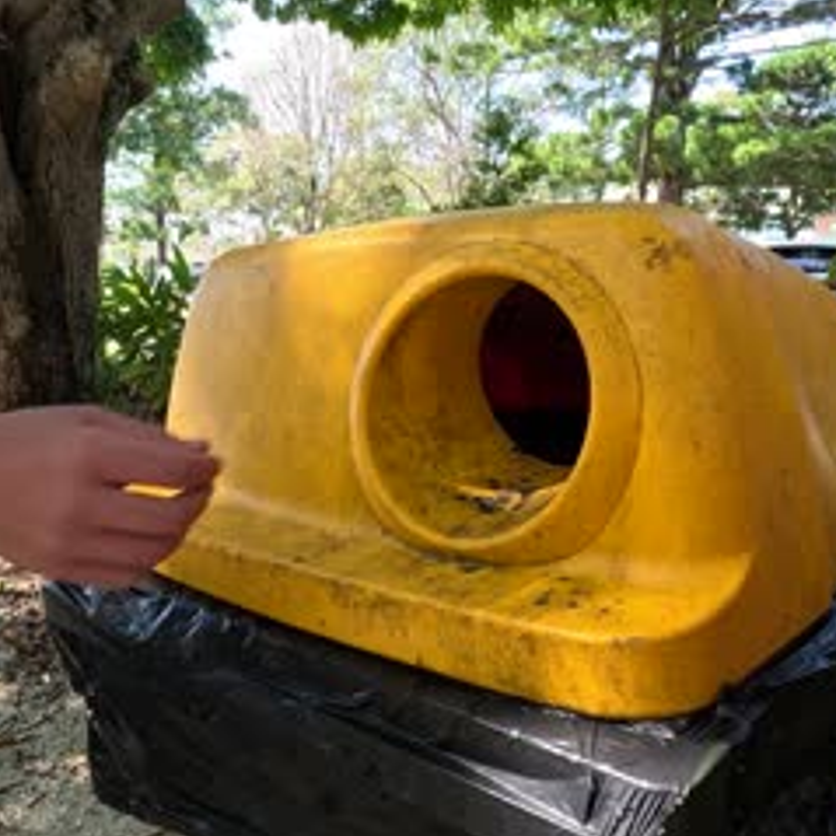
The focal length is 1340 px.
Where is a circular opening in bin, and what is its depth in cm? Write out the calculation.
Position in the image: (477, 418)
Edges: (484, 557), (505, 246)
Size in the image = sqrt((505 - 484)^2 + (557 - 246)^2) = 312 px
True size: about 26.6 cm
Distance from the camera = focal length * true size / size in the image = 1340 * 26.6 / 312 = 114.2 cm
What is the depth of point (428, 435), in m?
1.16
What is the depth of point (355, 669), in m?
1.01
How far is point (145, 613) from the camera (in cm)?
111.9
